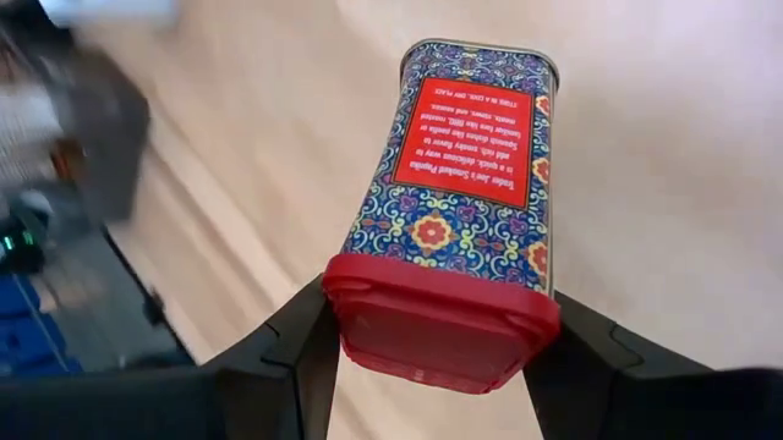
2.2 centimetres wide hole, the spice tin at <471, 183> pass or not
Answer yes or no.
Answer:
No.
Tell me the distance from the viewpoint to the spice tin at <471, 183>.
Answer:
Roughly 79 millimetres.
